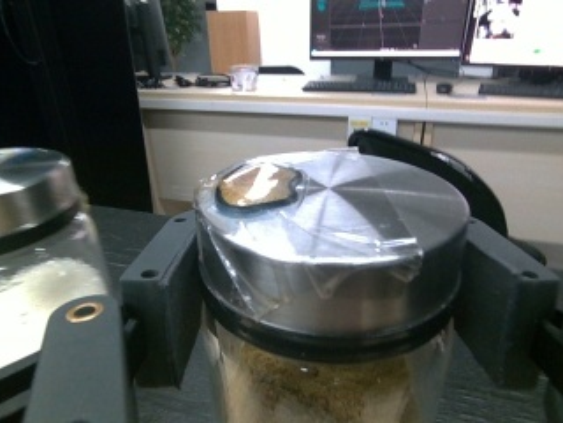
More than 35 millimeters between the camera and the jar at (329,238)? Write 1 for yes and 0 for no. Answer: 1
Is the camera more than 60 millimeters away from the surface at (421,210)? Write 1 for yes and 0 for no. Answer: 1
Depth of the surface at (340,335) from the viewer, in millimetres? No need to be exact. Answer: approximately 69 millimeters
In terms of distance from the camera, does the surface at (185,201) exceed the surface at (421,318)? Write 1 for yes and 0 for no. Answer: 1
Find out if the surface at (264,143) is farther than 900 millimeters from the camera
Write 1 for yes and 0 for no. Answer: 1
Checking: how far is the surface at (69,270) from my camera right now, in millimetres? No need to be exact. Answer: approximately 195 millimeters
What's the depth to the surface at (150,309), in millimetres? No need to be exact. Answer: approximately 75 millimeters
